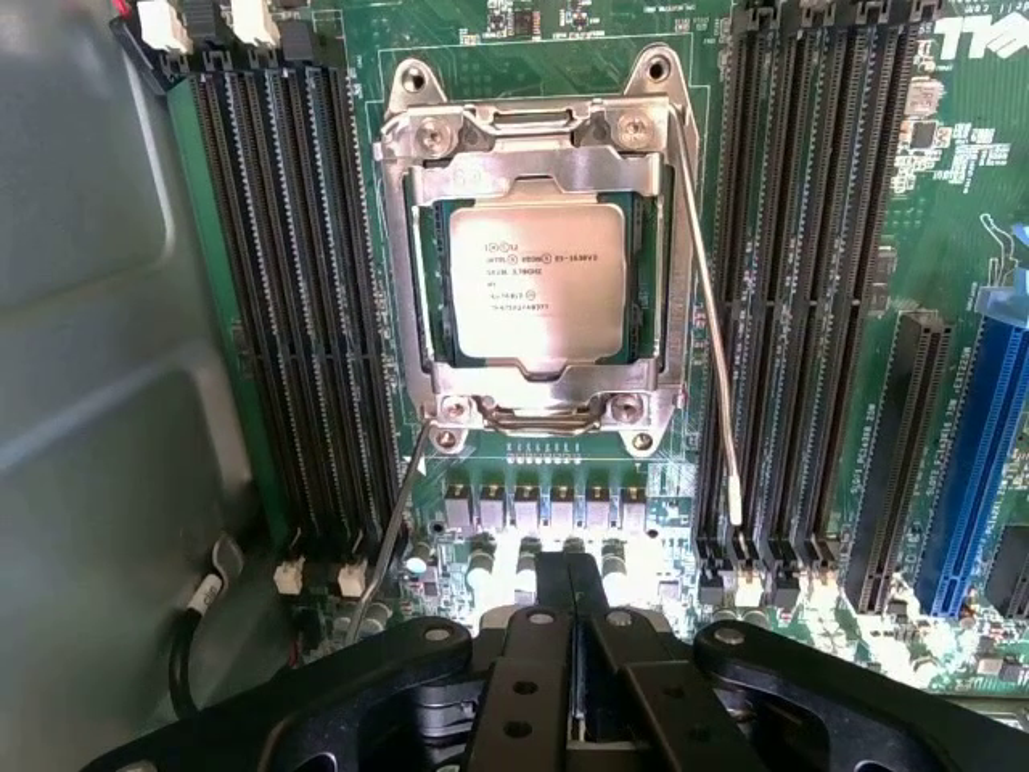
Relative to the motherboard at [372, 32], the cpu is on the right in the image.
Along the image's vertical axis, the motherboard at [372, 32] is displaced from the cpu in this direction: up.
